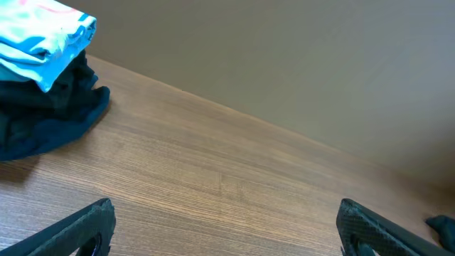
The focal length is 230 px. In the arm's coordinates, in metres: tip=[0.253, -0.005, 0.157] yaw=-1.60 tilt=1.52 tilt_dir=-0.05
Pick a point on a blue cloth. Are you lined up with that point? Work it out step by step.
Blue cloth: pixel (46, 29)
Going straight down, the gripper lands: below the image
Error right in the image ≈ -0.214 m
Error up in the image ≈ 0.225 m
Image right, in the arm's axes = (cos(yaw), sin(yaw)) = (cos(-1.60), sin(-1.60)) = (-0.029, -1.000)
Image up, in the arm's axes = (-sin(yaw), cos(yaw)) = (1.000, -0.029)
Move = error right × image right + error up × image up = -0.214 × (-0.029, -1.000) + 0.225 × (1.000, -0.029) = (0.231, 0.207) m
Goal = tip + move = (0.253, -0.005) + (0.231, 0.207) = (0.484, 0.202) m
Length of the move = √(0.231² + 0.207²) = 0.310 m
Lined up (within 0.02 m)? 0.310 ≥ 0.02, so no
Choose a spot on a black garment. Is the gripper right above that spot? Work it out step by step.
Black garment: pixel (46, 119)
Going straight down, the gripper lands: below the image
Error right in the image ≈ -0.188 m
Error up in the image ≈ 0.190 m
Image right, in the arm's axes = (cos(yaw), sin(yaw)) = (cos(-1.60), sin(-1.60)) = (-0.029, -1.000)
Image up, in the arm's axes = (-sin(yaw), cos(yaw)) = (1.000, -0.029)
Move = error right × image right + error up × image up = -0.188 × (-0.029, -1.000) + 0.190 × (1.000, -0.029) = (0.195, 0.182) m
Goal = tip + move = (0.253, -0.005) + (0.195, 0.182) = (0.448, 0.177) m
Length of the move = √(0.195² + 0.182²) = 0.267 m
Lined up (within 0.02 m)? 0.267 ≥ 0.02, so no
